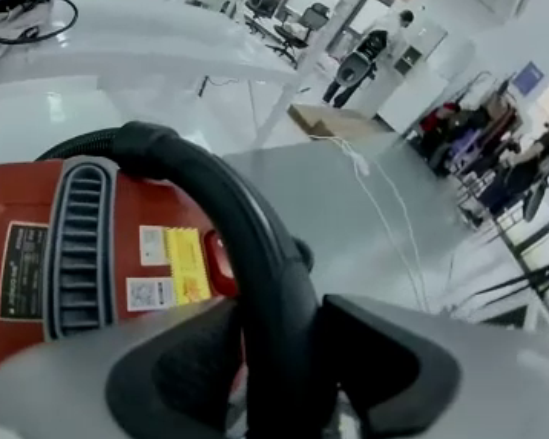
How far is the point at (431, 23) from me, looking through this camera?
Approx. 214.1 cm
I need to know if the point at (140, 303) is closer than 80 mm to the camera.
No
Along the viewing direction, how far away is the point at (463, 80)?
Approx. 232.4 cm
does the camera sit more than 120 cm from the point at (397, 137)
Yes
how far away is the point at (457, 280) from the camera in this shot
Approx. 131.9 cm
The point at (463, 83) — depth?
Approx. 234.1 cm
